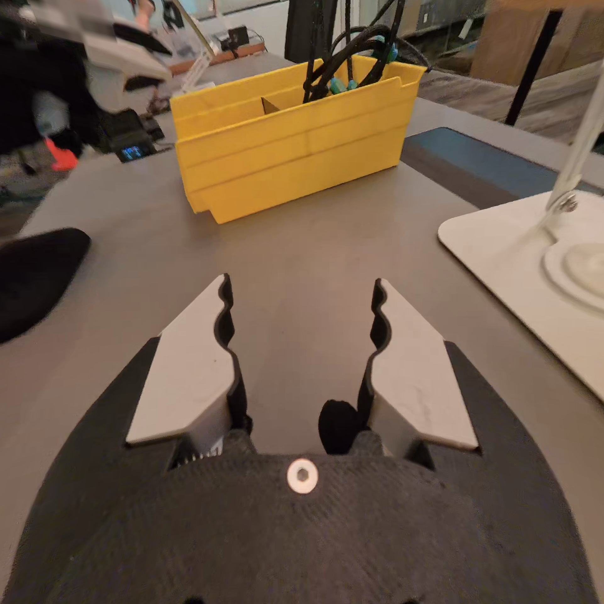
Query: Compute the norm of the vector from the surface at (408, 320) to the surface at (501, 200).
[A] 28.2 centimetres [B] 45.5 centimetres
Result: A
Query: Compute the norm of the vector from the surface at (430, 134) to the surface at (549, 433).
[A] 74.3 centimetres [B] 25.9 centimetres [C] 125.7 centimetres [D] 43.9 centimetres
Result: D
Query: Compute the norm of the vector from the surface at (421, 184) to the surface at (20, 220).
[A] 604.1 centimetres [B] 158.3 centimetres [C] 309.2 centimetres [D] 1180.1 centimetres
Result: C
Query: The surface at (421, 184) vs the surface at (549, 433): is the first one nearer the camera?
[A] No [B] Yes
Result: A
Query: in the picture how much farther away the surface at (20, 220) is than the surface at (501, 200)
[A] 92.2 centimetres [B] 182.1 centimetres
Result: B
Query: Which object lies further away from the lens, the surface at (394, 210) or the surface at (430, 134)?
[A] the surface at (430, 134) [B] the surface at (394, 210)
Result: A
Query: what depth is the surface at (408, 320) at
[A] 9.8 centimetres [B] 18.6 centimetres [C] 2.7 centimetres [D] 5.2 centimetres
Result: A
